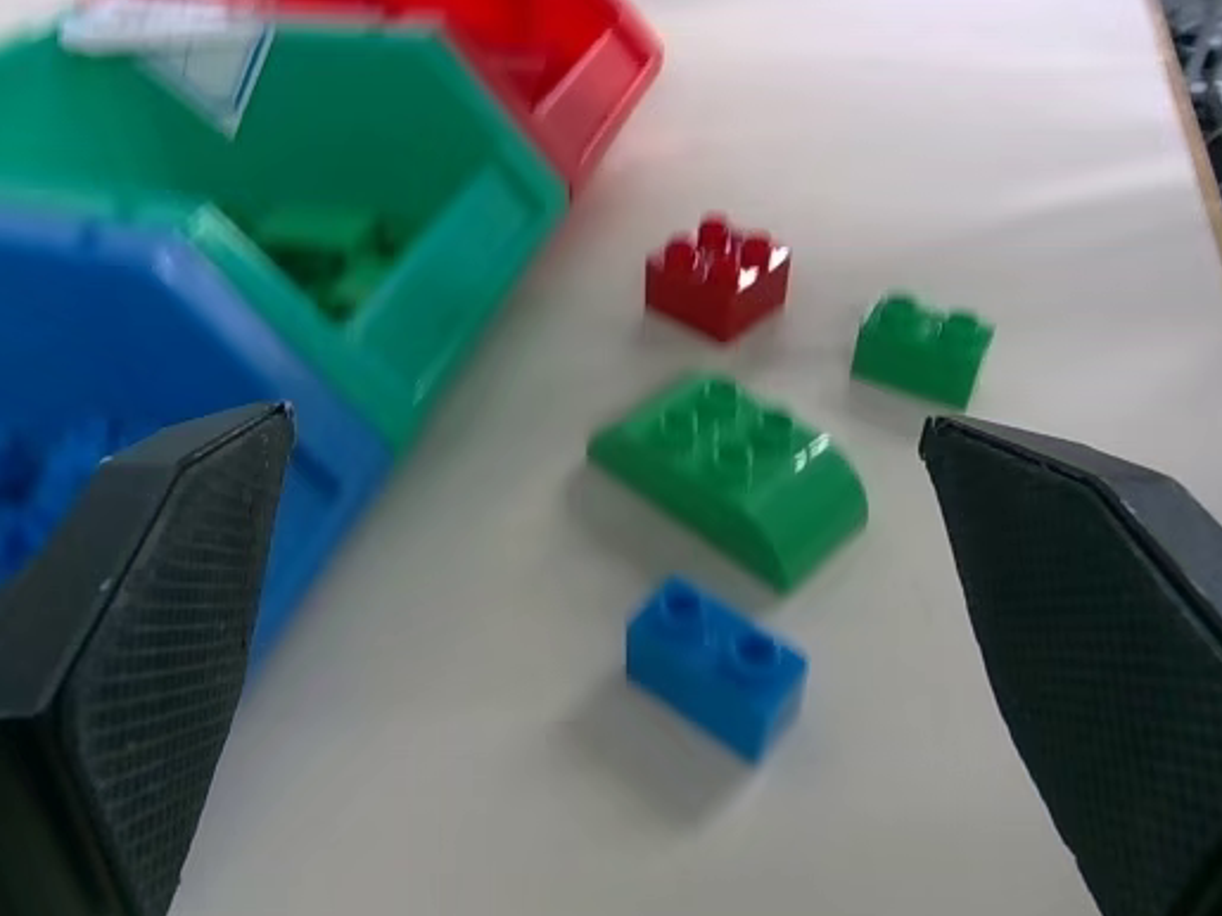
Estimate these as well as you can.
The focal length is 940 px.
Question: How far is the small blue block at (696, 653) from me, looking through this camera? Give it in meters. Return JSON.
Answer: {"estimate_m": 0.175}

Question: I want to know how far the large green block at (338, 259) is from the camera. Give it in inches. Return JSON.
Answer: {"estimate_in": 11.0}

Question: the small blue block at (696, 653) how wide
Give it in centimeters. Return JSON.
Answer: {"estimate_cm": 3.4}

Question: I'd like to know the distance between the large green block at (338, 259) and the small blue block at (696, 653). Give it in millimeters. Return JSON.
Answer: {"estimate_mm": 163}

